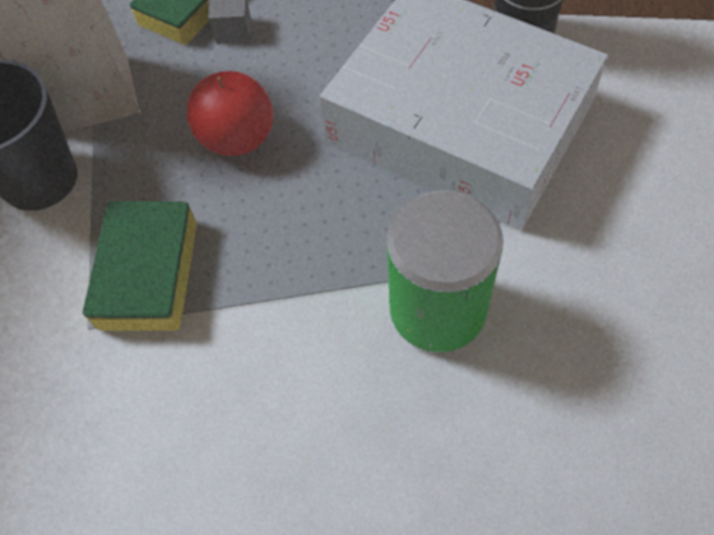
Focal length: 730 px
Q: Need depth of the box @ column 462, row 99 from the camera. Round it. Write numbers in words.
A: fifty-seven centimetres
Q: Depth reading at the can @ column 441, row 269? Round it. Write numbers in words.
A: forty-five centimetres
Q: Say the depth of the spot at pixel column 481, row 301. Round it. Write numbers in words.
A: forty-eight centimetres
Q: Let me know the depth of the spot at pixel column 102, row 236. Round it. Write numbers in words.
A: fifty-seven centimetres
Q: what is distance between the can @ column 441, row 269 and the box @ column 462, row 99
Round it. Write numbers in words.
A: nineteen centimetres
